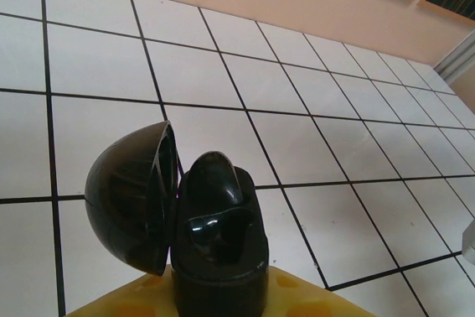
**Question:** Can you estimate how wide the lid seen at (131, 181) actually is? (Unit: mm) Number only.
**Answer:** 20

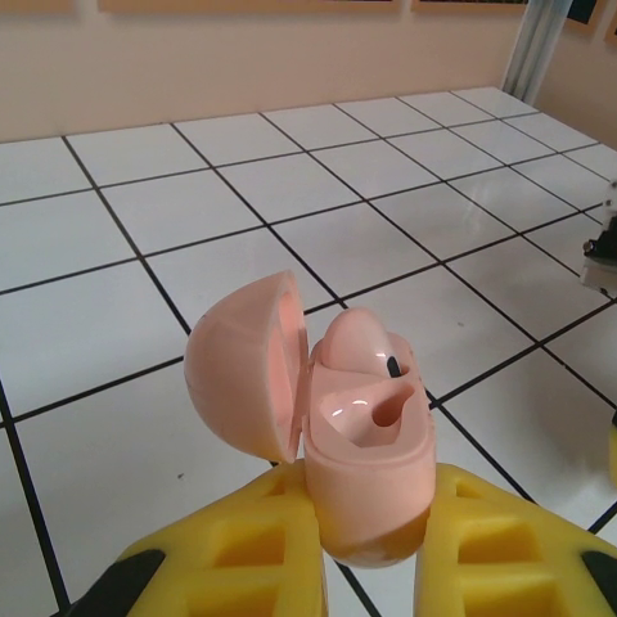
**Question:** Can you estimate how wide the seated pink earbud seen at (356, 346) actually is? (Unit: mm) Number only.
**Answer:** 12

